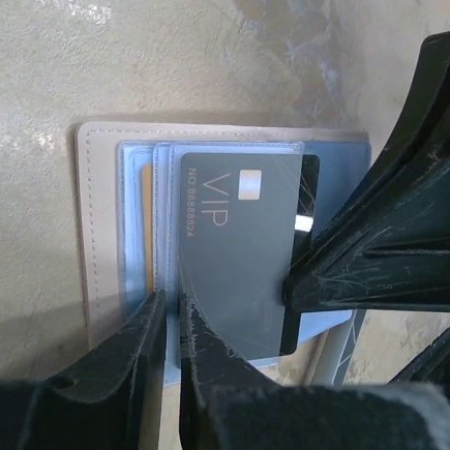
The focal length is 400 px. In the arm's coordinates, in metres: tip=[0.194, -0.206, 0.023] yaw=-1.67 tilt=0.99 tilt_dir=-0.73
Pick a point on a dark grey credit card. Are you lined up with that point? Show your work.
Dark grey credit card: at (239, 197)
Going straight down, the gripper lands at: (150, 296)
Error right in the image: about 0.023 m
Error up in the image: about 0.038 m
Image right, in the arm's axes = (cos(yaw), sin(yaw)) = (cos(-1.67), sin(-1.67)) = (-0.099, -0.995)
Image up, in the arm's axes = (-sin(yaw), cos(yaw)) = (0.995, -0.099)
Move = error right * image right + error up * image up = 0.023 * (-0.099, -0.995) + 0.038 * (0.995, -0.099) = (0.036, -0.027) m
Target = tip + move = (0.194, -0.206) + (0.036, -0.027) = (0.230, -0.233) m
Distance to move = sqrt(0.036^2 + (-0.027)^2) = 0.045 m
Lined up (within 0.02 m)? 0.045 >= 0.02, so no
